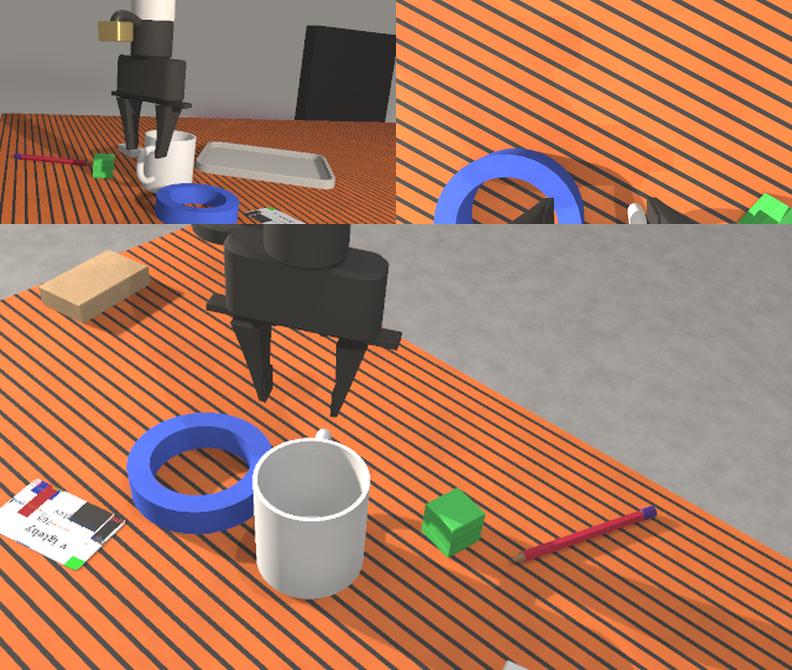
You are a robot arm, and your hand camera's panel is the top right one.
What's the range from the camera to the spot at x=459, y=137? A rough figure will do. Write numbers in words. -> twenty-two centimetres
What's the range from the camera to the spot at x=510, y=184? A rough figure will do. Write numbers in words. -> twenty-two centimetres
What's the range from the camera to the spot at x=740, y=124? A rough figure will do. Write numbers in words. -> twenty-one centimetres
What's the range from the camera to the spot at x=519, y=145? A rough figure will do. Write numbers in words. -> twenty-two centimetres
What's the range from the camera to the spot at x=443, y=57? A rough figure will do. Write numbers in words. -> twenty-two centimetres
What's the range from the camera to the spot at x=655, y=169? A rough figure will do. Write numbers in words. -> twenty-one centimetres
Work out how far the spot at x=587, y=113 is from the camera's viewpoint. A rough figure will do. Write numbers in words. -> twenty-one centimetres
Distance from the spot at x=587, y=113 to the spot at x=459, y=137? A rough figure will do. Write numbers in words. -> eleven centimetres
